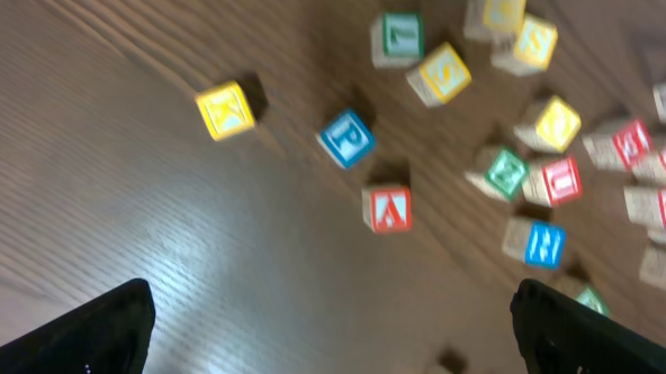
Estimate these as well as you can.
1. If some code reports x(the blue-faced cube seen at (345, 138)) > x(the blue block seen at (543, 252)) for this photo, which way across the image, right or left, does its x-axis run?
Left
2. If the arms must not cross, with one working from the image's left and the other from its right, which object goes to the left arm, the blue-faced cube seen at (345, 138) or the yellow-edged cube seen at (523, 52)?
The blue-faced cube
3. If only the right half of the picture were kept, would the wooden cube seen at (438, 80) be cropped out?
No
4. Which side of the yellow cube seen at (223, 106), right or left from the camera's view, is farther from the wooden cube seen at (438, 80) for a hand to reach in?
Left
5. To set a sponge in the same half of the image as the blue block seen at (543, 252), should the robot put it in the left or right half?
Right
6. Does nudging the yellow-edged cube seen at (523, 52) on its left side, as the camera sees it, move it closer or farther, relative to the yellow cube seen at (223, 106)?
Farther
